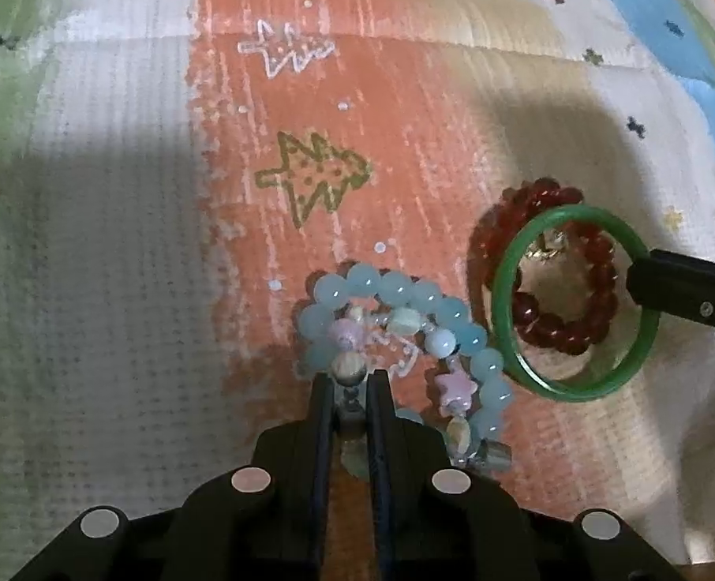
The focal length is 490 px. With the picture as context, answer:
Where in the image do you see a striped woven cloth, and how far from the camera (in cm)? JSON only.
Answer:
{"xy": [119, 192], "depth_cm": 14.9}

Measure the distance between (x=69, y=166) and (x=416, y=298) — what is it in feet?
0.43

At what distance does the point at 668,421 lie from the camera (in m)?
0.17

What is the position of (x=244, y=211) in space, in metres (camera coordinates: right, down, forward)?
(-0.038, -0.027, 0.159)

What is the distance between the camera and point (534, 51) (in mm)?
235

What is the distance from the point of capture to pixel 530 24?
246 mm

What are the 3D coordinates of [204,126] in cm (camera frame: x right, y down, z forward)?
(-5.7, -6.1, 16.7)

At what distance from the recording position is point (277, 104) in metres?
0.18

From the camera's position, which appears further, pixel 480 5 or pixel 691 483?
pixel 480 5

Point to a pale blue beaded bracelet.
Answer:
(402,333)

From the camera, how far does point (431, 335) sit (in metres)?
0.16

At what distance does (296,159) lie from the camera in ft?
0.56

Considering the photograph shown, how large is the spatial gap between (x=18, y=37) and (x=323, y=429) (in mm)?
215

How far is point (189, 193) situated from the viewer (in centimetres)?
15.6

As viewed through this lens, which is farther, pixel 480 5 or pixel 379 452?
pixel 480 5

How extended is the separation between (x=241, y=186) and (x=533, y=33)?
201 millimetres

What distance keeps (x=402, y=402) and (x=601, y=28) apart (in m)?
0.29

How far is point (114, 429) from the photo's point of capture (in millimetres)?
123

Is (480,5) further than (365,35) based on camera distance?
Yes
